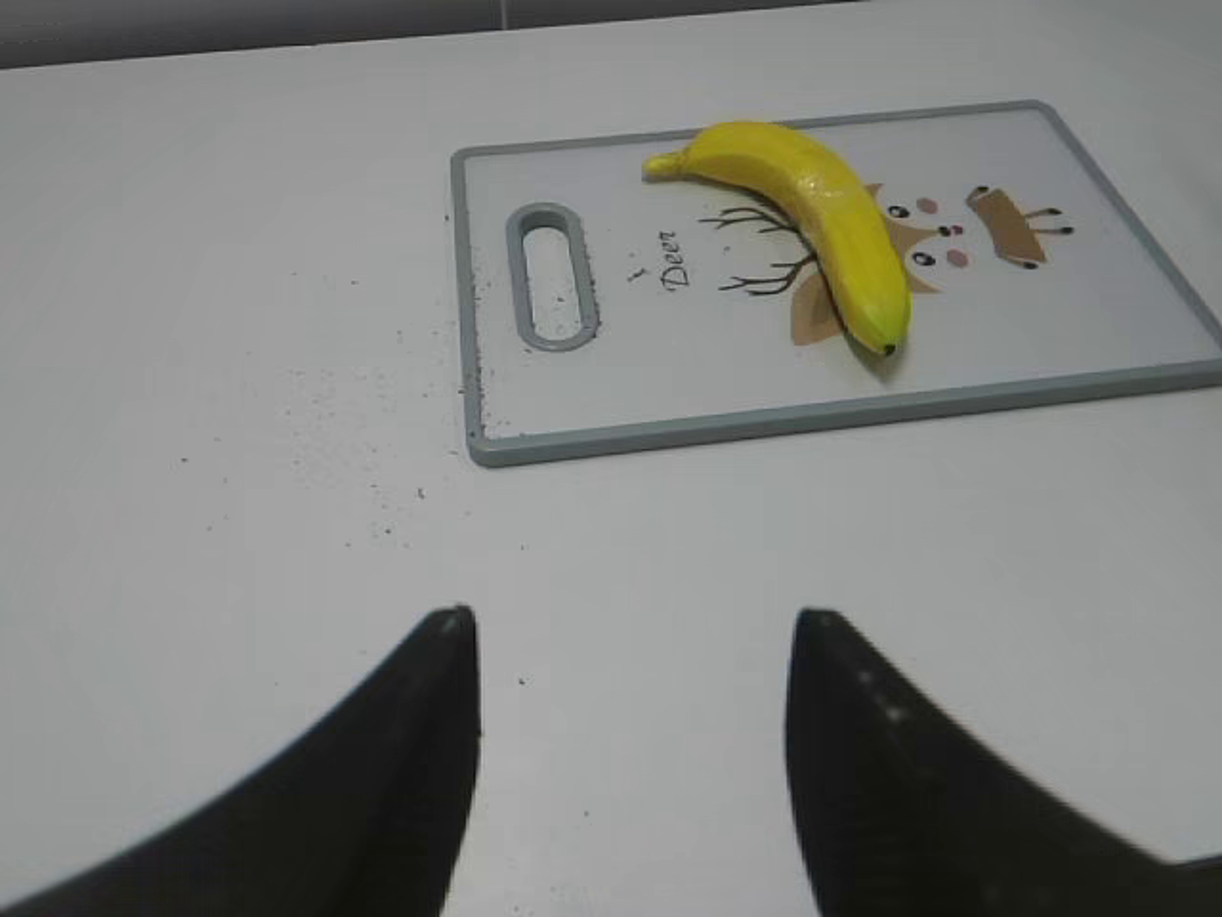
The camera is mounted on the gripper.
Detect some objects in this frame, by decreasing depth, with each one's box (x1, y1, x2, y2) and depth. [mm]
yellow banana: [643, 122, 911, 355], 474 mm
white cutting board: [453, 101, 1222, 464], 462 mm

